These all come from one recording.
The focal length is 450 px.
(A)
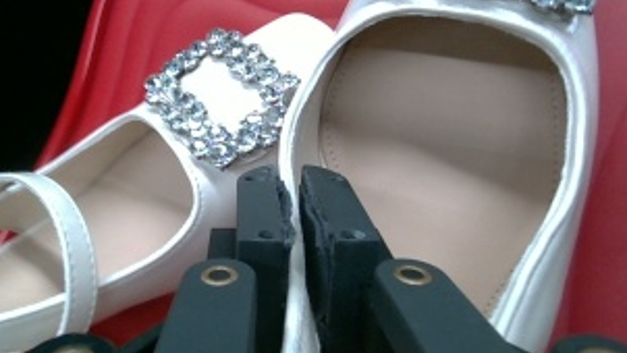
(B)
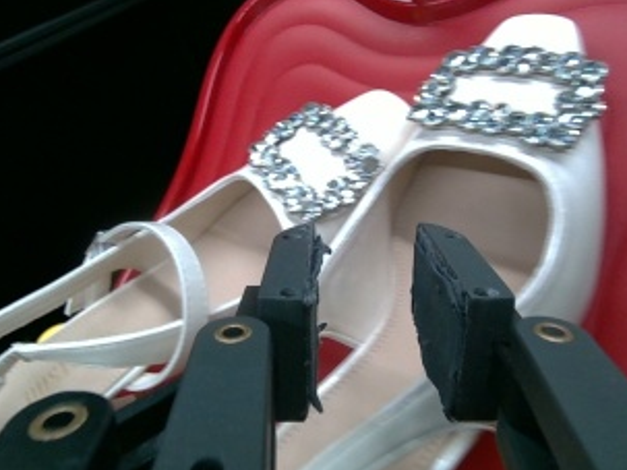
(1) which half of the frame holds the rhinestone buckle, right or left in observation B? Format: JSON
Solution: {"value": "right"}
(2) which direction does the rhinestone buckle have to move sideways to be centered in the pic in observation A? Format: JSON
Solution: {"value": "right"}
